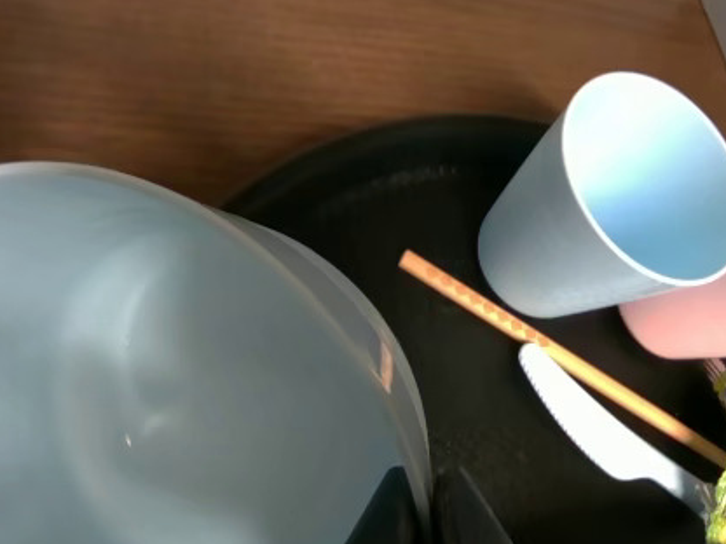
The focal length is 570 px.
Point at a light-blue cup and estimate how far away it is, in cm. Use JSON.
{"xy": [630, 217], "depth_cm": 22.8}
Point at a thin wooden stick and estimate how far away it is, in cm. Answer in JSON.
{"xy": [417, 267], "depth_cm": 23.4}
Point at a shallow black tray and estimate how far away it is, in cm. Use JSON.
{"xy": [391, 190], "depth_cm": 24.2}
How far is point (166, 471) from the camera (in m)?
0.144
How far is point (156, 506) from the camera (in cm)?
14.2
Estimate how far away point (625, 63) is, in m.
0.337
